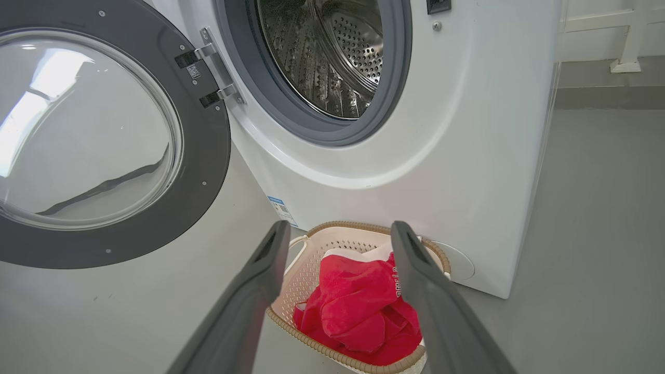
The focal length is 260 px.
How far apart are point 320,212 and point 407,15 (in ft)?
1.373

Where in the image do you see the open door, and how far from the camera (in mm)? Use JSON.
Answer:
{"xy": [104, 135], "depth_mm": 394}

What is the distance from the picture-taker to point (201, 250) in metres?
0.831

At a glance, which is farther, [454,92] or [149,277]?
[149,277]

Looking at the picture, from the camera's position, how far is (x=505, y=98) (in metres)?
0.234

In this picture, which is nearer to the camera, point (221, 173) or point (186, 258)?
point (221, 173)

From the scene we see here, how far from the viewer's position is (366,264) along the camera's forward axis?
0.444m

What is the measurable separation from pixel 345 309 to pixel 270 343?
0.234 m

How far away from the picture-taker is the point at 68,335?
0.711 m

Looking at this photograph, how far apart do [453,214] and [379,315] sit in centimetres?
18.6

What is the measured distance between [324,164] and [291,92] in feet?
0.525

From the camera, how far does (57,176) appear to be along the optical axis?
374mm

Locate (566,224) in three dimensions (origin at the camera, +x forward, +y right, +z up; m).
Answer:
(0.504, 0.478, -0.077)

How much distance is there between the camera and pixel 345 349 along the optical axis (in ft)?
1.254

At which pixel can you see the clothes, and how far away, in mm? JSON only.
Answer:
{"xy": [358, 311], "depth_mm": 371}

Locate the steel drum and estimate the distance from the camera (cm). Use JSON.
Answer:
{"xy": [321, 52], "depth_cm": 60.9}

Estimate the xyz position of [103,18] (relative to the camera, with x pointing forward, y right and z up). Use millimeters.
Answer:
(351, -331, 244)

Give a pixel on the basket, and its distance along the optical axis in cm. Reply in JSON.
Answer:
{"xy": [307, 275], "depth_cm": 50.9}

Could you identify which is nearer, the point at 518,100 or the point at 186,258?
the point at 518,100

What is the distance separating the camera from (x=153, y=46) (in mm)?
397

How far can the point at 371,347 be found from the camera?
37.0 cm
